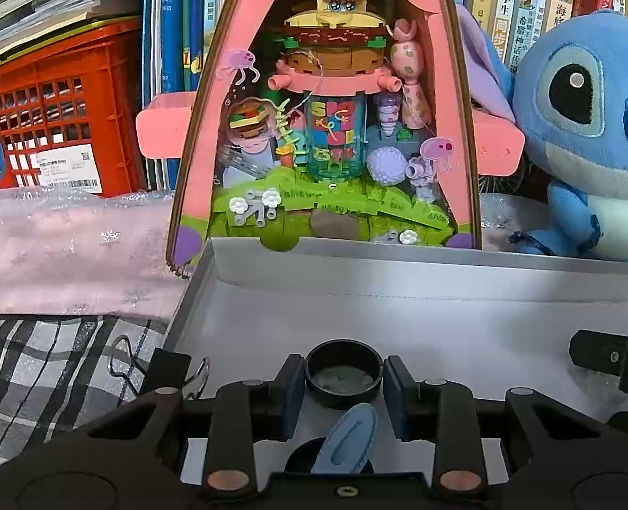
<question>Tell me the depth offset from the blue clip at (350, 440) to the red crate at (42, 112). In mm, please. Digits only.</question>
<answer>107</answer>
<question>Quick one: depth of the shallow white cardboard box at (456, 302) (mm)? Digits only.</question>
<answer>202</answer>
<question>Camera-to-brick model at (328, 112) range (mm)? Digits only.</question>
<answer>185</answer>
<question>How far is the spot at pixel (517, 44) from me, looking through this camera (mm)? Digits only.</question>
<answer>261</answer>
